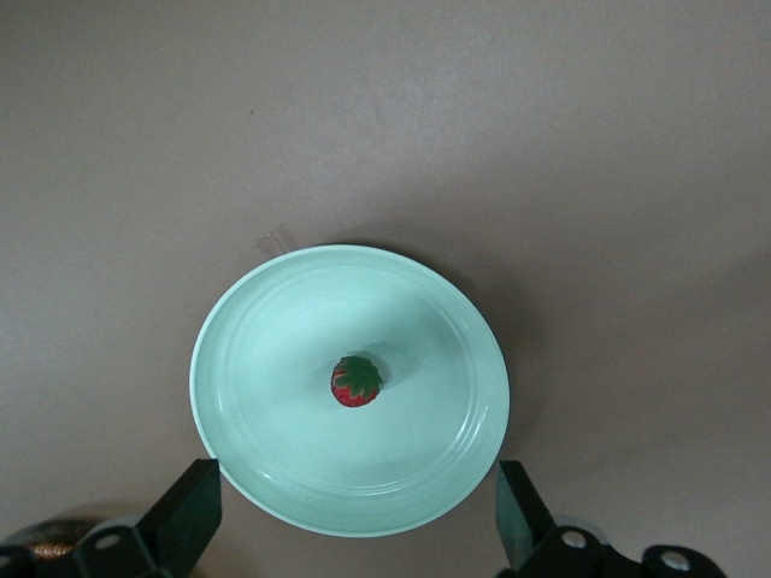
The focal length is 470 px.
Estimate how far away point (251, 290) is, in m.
0.28
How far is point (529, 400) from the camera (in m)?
0.30
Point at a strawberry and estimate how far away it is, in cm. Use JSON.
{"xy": [357, 379], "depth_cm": 28.0}
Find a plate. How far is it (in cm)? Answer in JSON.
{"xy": [378, 469], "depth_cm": 31.6}
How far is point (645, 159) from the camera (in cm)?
26.2
